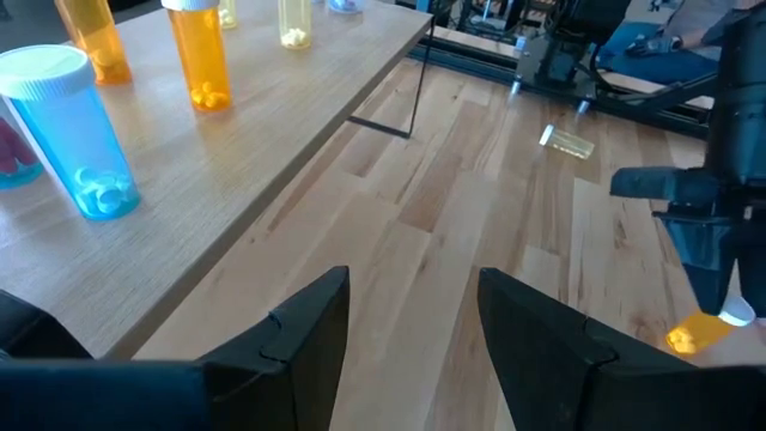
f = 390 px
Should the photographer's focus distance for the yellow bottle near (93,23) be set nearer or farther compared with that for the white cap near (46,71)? farther
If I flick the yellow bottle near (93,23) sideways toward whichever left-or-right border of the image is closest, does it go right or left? left
